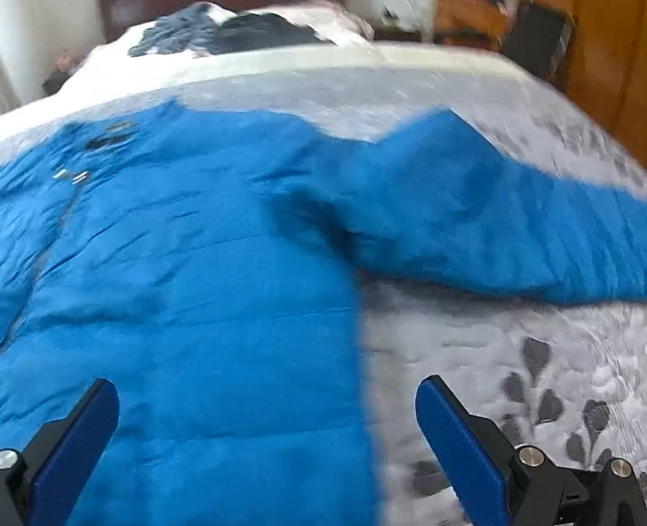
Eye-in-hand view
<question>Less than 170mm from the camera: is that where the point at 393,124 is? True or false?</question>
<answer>false</answer>
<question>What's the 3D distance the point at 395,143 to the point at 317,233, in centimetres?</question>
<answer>9.4cm</answer>
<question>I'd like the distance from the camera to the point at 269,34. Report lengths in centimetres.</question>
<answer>71.3cm</answer>
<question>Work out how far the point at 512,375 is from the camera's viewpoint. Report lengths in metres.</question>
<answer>0.196m</answer>
